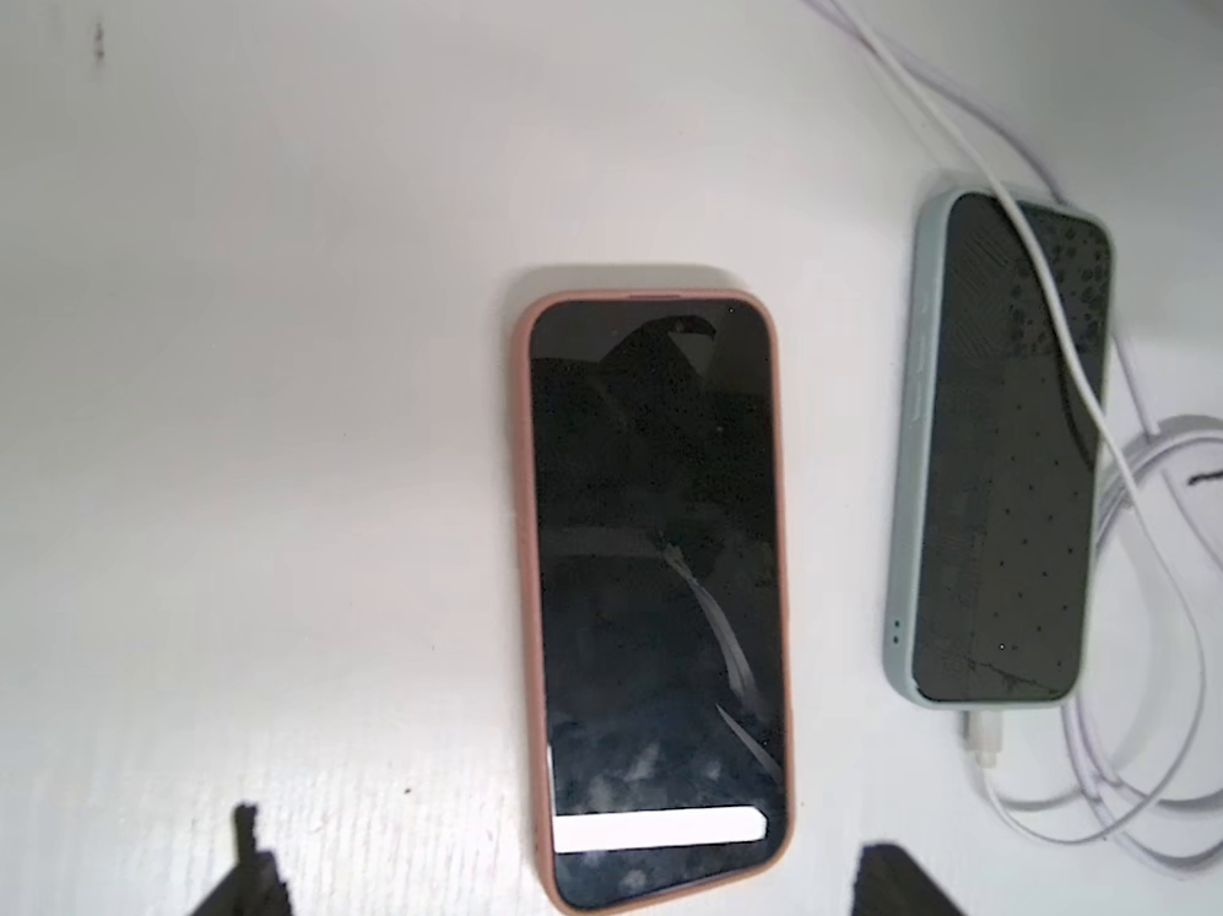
Let's figure out how wide the pink-cased phone is. Reply in plain English. Answer: About 72 millimeters, judging by the image.
Looking at this picture, how long is the pink-cased phone? Reply in plain English. Answer: About 150 millimeters.
